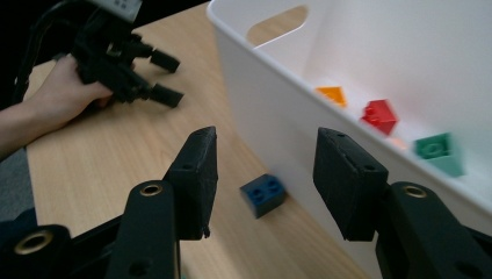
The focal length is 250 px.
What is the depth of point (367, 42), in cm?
28.0
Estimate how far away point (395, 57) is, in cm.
26.4
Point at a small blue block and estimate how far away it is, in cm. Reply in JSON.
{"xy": [263, 194], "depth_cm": 22.6}
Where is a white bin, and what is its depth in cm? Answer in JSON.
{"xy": [402, 50], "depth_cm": 25.5}
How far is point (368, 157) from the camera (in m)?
0.080
